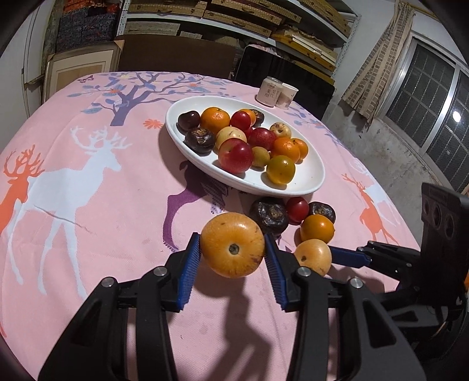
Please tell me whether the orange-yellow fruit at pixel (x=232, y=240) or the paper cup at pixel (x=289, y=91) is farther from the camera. The paper cup is deeper.
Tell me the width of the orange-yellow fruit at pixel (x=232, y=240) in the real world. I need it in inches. Roughly 1.6 inches.
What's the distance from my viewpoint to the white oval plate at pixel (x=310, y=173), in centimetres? I'd estimate 26.8 centimetres.
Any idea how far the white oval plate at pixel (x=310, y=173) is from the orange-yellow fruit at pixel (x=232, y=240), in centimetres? Roughly 21.4 centimetres in a straight line.
